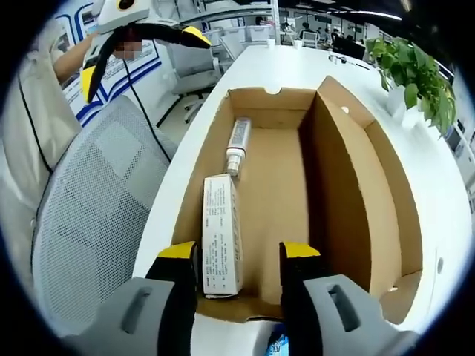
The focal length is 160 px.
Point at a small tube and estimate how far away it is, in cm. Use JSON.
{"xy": [236, 150], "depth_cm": 23.2}
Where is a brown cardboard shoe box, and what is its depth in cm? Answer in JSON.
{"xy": [323, 183], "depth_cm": 18.7}
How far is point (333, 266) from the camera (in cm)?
12.2
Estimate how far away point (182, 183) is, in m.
0.25
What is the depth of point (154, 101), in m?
1.57
